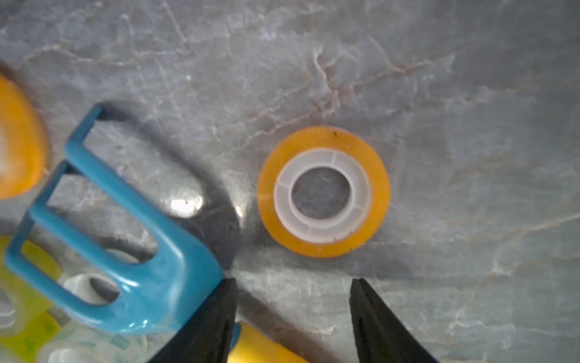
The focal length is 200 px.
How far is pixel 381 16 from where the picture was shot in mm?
70

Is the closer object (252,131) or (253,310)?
(252,131)

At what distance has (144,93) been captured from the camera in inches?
3.20

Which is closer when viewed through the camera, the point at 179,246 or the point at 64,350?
the point at 179,246

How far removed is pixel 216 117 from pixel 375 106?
0.06 m

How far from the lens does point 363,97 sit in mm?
79

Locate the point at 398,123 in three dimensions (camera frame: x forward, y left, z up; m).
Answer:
(0.081, -0.043, 0.020)

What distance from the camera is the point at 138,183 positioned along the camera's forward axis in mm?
94

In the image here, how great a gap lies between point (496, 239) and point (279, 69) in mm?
122

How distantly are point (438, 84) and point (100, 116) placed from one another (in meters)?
0.14

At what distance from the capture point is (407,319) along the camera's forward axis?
112 mm

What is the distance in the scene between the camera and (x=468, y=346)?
11.7 cm

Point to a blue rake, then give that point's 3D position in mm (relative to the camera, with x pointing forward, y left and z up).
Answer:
(166, 278), at (81, 50, -38)

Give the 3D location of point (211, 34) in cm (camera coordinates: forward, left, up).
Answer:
(7.4, 2.9, 4.8)

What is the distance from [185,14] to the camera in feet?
0.24

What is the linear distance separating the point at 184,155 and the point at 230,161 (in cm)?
2.1

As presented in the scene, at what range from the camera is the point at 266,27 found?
73 mm
